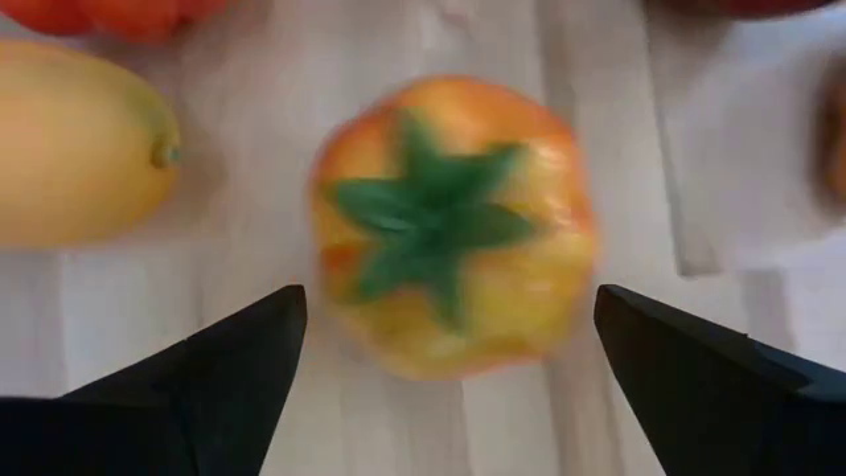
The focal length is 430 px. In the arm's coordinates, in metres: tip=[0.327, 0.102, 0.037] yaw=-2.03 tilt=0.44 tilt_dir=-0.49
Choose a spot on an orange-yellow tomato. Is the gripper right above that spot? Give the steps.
Orange-yellow tomato: at (448, 225)
Going straight down, the gripper lands at: (462, 308)
Gap right in the image ≈ -0.005 m
Gap up in the image ≈ 0.019 m
Image right, in the arm's axes = (cos(yaw), sin(yaw)) = (cos(-2.03), sin(-2.03)) = (-0.443, -0.896)
Image up, in the arm's axes = (-sin(yaw), cos(yaw)) = (0.896, -0.443)
Move = gap right · image right + gap up · image up = -0.005 · (-0.443, -0.896) + 0.019 · (0.896, -0.443) = (0.019, -0.004) m
Goal = tip + move = (0.327, 0.102) + (0.019, -0.004) = (0.346, 0.098) m
Distance to move = √(0.019² + (-0.004)²) = 0.019 m
Lined up (within 0.02 m)? 0.019 < 0.02, so yes
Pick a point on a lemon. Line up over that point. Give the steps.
Lemon: at (79, 146)
Going straight down, the gripper lands at: (462, 308)
Gap right in the image ≈ -0.093 m
Gap up in the image ≈ 0.039 m
Image right, in the arm's axes = (cos(yaw), sin(yaw)) = (cos(-2.03), sin(-2.03)) = (-0.443, -0.896)
Image up, in the arm's axes = (-sin(yaw), cos(yaw)) = (0.896, -0.443)
Move = gap right · image right + gap up · image up = -0.093 · (-0.443, -0.896) + 0.039 · (0.896, -0.443) = (0.076, 0.066) m
Goal = tip + move = (0.327, 0.102) + (0.076, 0.066) = (0.403, 0.168) m
Distance to move = √(0.076² + 0.066²) = 0.101 m
Lined up already (within 0.02 m)? 0.101 ≥ 0.02, so no
